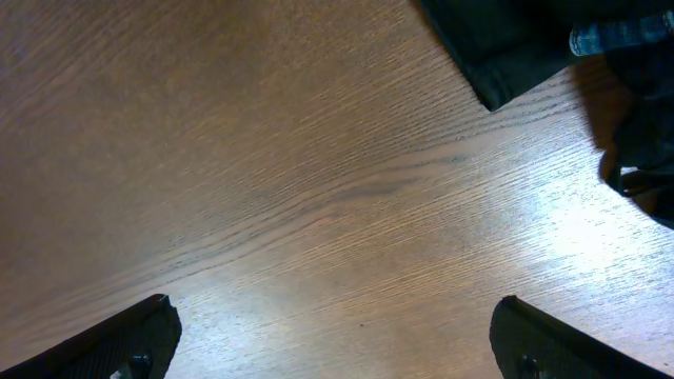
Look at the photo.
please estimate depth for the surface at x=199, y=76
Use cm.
Roughly 22.7cm
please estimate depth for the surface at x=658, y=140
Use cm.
Roughly 16.8cm
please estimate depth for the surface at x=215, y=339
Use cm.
Roughly 32.7cm
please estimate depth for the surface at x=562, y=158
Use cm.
Roughly 21.7cm
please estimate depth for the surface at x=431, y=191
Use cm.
Roughly 23.7cm
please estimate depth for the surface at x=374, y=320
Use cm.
Roughly 29.1cm
